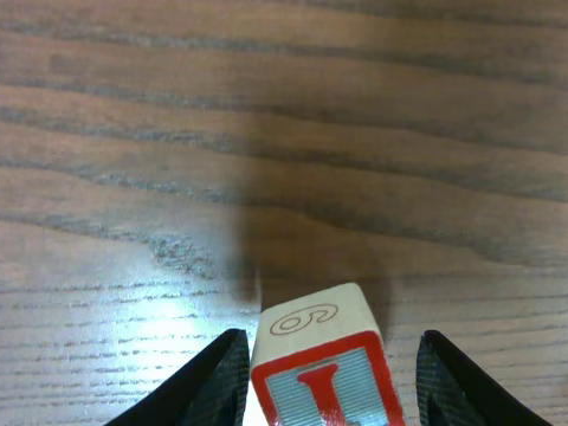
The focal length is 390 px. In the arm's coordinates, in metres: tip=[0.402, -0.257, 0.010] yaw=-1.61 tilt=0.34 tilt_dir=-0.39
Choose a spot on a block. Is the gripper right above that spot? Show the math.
Block: at (320, 373)
Spot straight below the gripper: (325, 349)
Error right in the image ≈ -0.002 m
Error up in the image ≈ 0.001 m
Image right, in the arm's axes = (cos(yaw), sin(yaw)) = (cos(-1.61), sin(-1.61)) = (-0.039, -0.999)
Image up, in the arm's axes = (-sin(yaw), cos(yaw)) = (0.999, -0.039)
Move = error right * image right + error up * image up = -0.002 * (-0.039, -0.999) + 0.001 * (0.999, -0.039) = (0.001, 0.002) m
New position = tip + move = (0.402, -0.257) + (0.001, 0.002) = (0.403, -0.255) m
Length of the move = sqrt(0.001^2 + 0.002^2) = 0.002 m
Lined up (within 0.02 m)? 0.002 < 0.02, so yes
